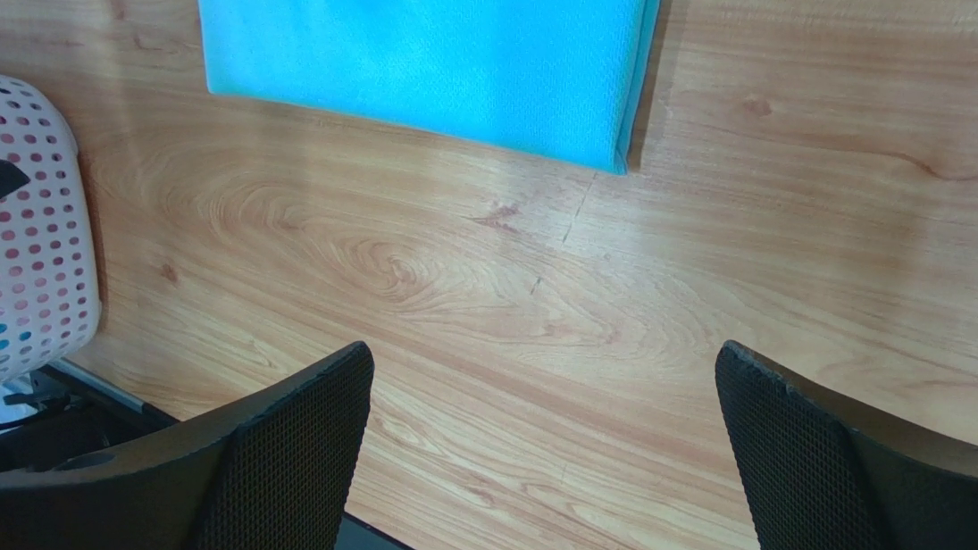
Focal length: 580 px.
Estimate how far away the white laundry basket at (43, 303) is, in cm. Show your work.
Actual size: about 18.0 cm
Edge pixels: (42, 95), (42, 364)
Apparent size = 364 - 95 = 269 px
Distance from the camera = focal length * actual size / apparent size = 580 * 18.0 / 269 = 38.8 cm
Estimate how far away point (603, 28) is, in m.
0.19
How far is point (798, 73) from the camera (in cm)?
18.3
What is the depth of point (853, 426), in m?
0.09
